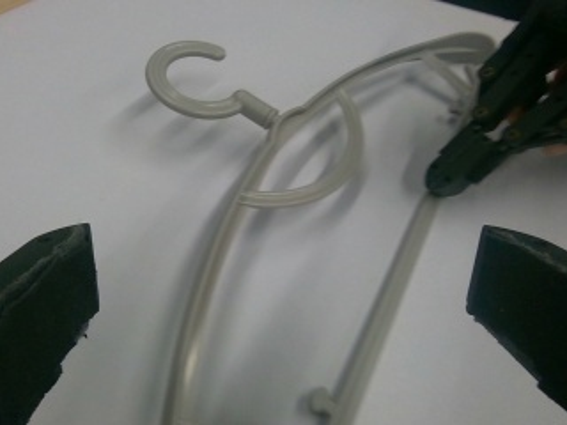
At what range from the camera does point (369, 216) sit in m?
0.231

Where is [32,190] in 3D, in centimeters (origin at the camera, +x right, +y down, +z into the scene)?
(-14.3, -1.3, 20.6)

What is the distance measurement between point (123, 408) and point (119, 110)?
0.190 meters

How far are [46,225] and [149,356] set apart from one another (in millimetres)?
93

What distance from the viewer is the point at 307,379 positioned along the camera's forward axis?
0.169 m

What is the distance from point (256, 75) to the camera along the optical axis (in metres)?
0.303

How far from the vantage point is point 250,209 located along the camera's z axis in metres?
0.221

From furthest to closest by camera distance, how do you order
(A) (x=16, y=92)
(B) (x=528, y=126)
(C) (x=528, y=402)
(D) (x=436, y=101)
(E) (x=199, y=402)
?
(D) (x=436, y=101) → (A) (x=16, y=92) → (B) (x=528, y=126) → (C) (x=528, y=402) → (E) (x=199, y=402)

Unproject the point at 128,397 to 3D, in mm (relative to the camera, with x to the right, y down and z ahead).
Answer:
(-64, 76, 152)

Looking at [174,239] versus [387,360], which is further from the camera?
[174,239]

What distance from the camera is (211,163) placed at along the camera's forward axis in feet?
0.783

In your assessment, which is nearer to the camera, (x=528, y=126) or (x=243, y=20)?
(x=528, y=126)

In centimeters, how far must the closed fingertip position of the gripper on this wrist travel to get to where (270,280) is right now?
8.6

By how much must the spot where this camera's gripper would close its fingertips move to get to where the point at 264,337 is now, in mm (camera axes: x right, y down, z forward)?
(-8, 50, 64)

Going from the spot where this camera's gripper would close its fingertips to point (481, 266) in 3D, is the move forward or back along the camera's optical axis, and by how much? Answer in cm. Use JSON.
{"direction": "back", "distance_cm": 2.0}

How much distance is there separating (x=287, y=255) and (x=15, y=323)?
15.6 cm

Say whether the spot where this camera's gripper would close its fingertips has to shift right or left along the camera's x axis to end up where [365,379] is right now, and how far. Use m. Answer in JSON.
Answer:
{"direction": "right", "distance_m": 0.037}

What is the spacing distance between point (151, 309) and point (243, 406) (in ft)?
0.198

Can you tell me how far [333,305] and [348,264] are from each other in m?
0.026

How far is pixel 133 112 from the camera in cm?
25.7

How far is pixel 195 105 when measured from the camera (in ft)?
0.838

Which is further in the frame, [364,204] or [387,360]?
[364,204]

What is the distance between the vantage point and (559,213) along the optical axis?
0.840 ft

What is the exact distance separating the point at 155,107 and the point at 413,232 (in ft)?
0.620

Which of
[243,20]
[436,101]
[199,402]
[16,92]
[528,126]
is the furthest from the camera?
[243,20]

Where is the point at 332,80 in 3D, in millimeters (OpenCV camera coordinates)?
(38, -106, 312)

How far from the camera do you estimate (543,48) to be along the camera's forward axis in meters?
0.204
